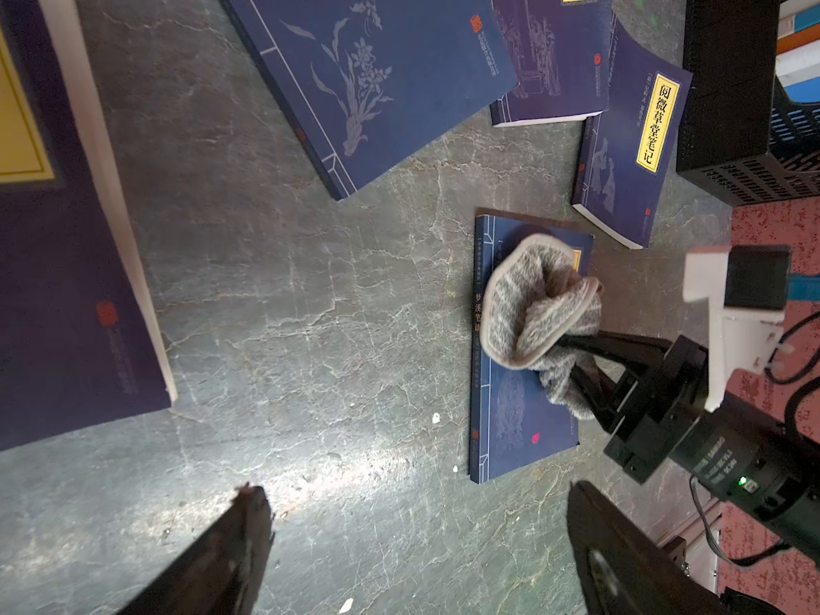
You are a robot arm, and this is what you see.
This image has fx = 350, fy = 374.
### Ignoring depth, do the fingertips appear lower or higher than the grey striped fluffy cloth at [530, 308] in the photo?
lower

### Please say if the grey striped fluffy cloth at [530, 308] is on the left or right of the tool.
right

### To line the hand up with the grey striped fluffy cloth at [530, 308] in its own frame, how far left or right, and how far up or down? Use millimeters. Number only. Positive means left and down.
(-81, 27)

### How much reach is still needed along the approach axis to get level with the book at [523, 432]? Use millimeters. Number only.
148

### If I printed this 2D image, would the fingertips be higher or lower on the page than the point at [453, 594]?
higher

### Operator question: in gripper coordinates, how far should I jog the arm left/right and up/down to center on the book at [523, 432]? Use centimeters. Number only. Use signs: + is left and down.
(-8.6, 12.9)

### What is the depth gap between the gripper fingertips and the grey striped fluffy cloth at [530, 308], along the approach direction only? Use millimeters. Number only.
160

